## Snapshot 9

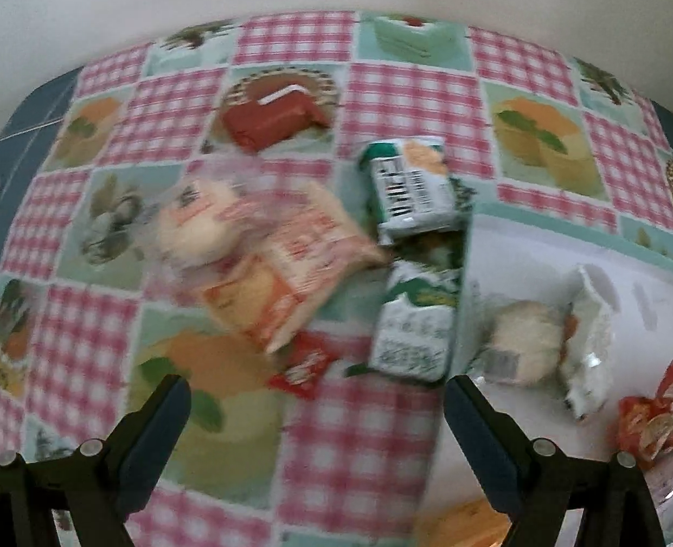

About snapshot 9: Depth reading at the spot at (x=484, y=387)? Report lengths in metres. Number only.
0.175
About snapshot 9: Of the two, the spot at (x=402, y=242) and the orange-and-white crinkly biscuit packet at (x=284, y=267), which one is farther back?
spot at (x=402, y=242)
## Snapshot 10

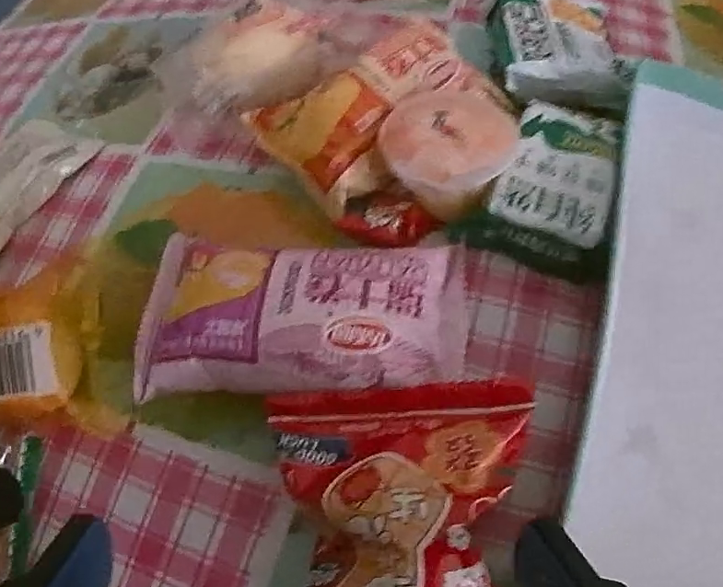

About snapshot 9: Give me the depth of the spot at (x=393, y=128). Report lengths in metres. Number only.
0.248
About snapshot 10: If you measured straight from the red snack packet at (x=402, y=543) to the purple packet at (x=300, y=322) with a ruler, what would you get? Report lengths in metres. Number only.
0.068
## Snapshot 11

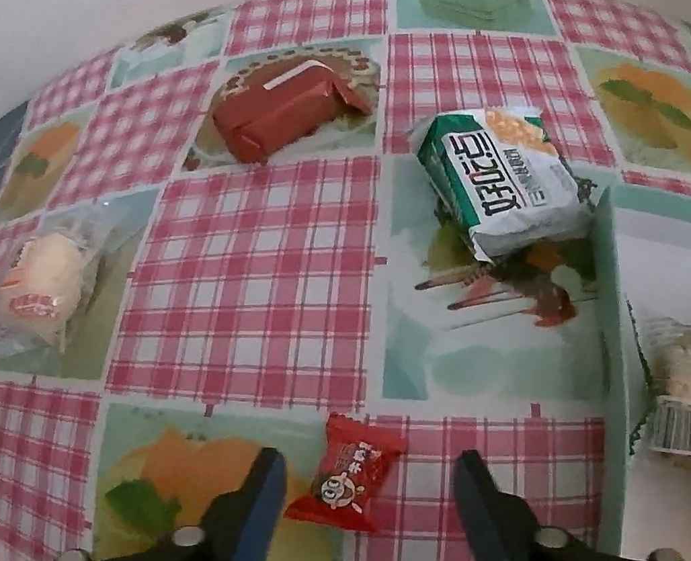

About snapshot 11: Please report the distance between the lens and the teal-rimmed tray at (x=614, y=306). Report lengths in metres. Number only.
0.116
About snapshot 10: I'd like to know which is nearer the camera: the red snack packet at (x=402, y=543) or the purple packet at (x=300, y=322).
red snack packet
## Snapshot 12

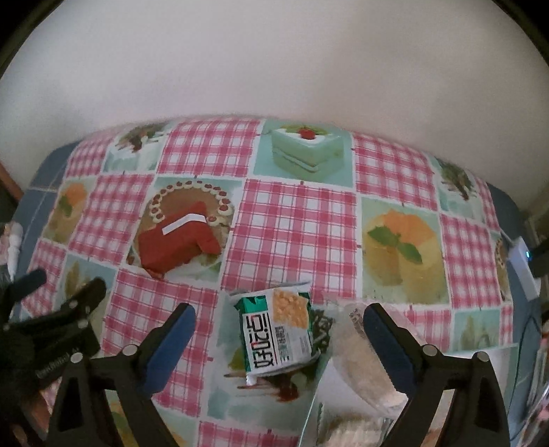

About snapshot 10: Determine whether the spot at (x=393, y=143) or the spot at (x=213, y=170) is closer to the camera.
spot at (x=393, y=143)
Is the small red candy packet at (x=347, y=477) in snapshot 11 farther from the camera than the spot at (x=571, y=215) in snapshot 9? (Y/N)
N
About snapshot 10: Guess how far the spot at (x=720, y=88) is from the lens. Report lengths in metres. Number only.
0.207
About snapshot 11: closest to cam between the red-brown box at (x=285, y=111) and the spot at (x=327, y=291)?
spot at (x=327, y=291)
